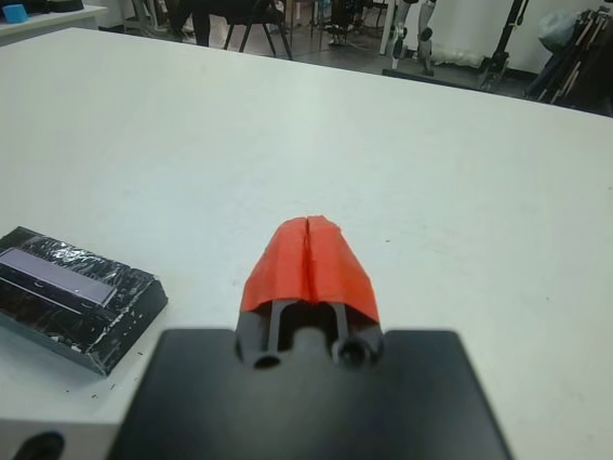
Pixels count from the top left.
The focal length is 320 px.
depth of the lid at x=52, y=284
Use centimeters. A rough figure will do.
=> 18 cm.
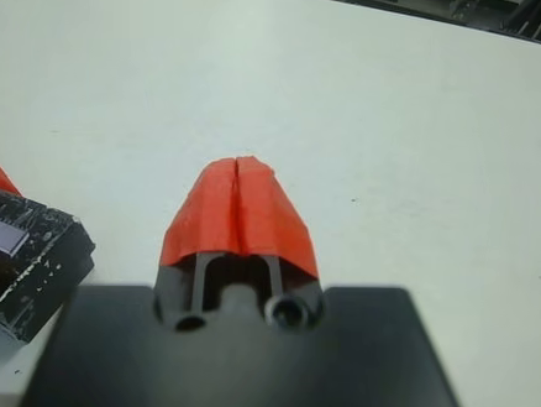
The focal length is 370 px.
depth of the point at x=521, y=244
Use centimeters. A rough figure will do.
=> 24 cm.
